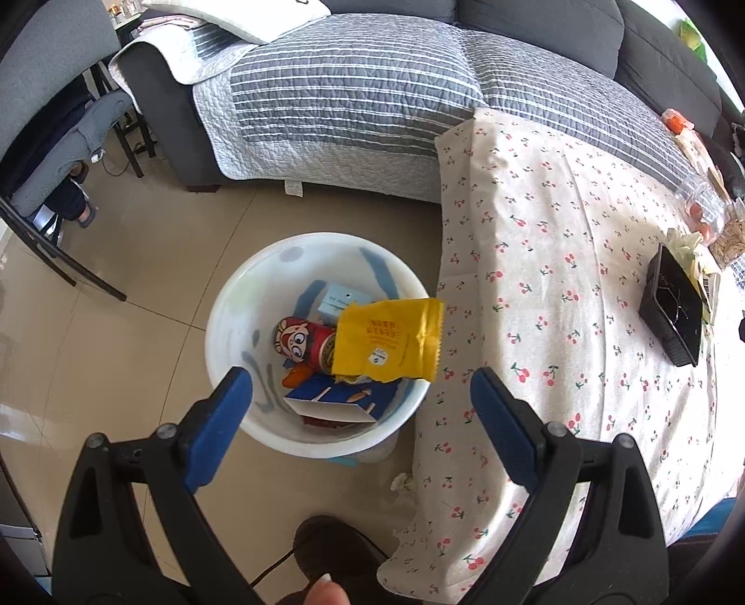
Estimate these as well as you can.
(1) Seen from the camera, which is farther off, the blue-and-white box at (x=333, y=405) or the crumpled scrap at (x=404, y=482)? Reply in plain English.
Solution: Between the blue-and-white box at (x=333, y=405) and the crumpled scrap at (x=404, y=482), the greater distance from the camera belongs to the crumpled scrap.
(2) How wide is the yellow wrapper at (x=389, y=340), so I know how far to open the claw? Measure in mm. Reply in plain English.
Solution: Width-wise, the yellow wrapper at (x=389, y=340) comes in at 62 mm.
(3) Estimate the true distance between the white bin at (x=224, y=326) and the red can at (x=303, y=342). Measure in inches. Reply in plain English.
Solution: The direct distance between the white bin at (x=224, y=326) and the red can at (x=303, y=342) works out to 3.5 in.
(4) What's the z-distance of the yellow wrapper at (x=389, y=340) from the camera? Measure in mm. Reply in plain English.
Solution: Measured from the camera, the yellow wrapper at (x=389, y=340) is 216 mm away.
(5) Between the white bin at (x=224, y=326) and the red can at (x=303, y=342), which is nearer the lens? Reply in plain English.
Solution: Between the red can at (x=303, y=342) and the white bin at (x=224, y=326), the one that comes first in depth is the white bin.
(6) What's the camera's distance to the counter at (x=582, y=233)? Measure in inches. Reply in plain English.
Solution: The camera sees the counter at (x=582, y=233) at a depth of 9.2 in.
